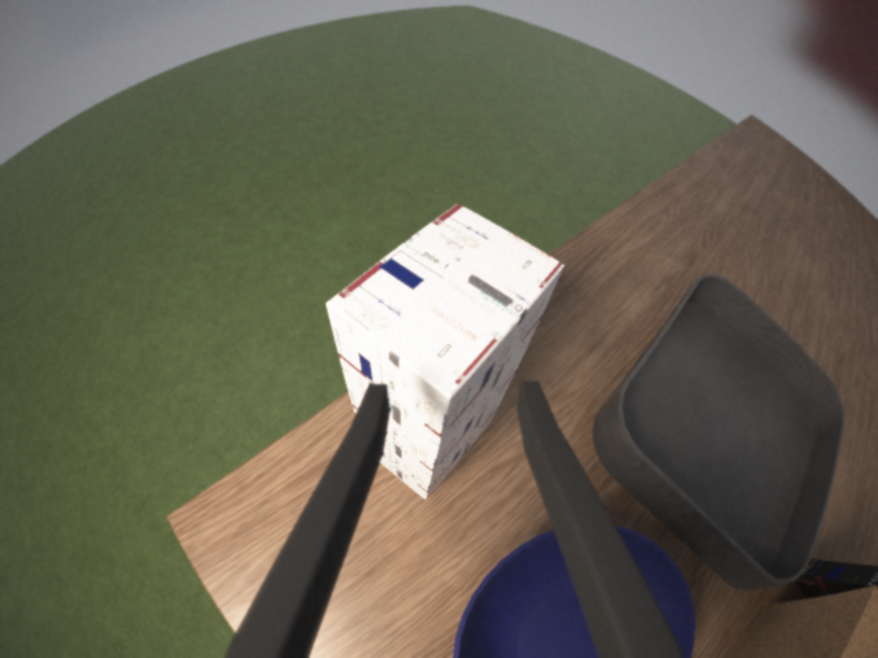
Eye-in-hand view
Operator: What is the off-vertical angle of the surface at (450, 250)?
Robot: 90 degrees
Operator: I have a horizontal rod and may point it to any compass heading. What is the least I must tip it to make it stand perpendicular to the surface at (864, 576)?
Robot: 0 degrees
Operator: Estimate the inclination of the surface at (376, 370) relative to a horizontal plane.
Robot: 90 degrees
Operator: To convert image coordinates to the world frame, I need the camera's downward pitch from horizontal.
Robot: 55 degrees
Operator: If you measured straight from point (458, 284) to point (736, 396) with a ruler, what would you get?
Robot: 35.1 centimetres
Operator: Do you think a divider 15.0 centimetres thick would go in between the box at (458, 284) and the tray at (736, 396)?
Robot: no
